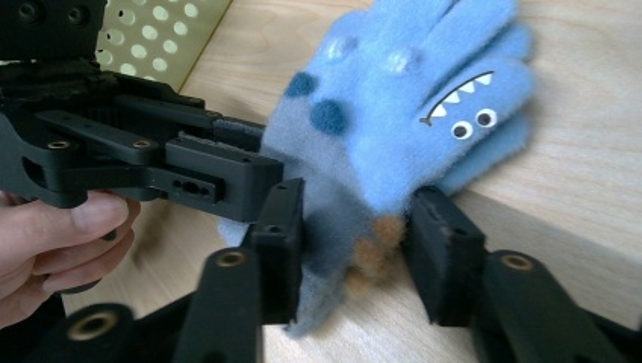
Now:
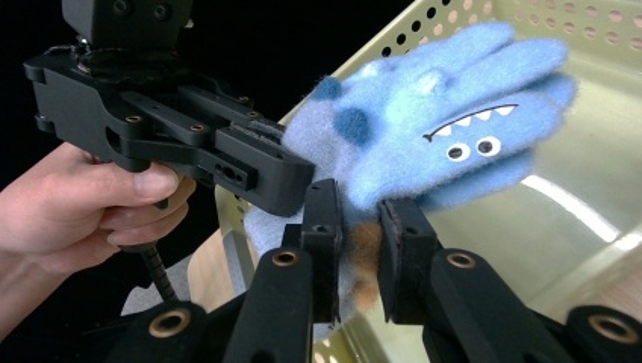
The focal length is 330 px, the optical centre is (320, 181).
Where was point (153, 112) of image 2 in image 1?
moved
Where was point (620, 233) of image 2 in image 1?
out of view
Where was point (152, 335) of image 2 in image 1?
on the gripper
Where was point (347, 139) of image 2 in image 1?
moved
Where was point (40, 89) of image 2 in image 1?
out of view
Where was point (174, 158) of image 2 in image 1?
moved
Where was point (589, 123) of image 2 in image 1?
out of view
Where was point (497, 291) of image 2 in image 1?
on the gripper
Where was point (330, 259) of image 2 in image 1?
on the gripper
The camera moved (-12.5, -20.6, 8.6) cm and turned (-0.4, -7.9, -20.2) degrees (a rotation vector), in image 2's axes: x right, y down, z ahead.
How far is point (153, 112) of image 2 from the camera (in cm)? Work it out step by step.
In image 1: it moved, so can't triangulate
Depth by eye ≈ 12.8 cm
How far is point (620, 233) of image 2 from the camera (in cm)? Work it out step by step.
In image 1: out of view, so can't triangulate
Depth by eye ≈ 17.6 cm
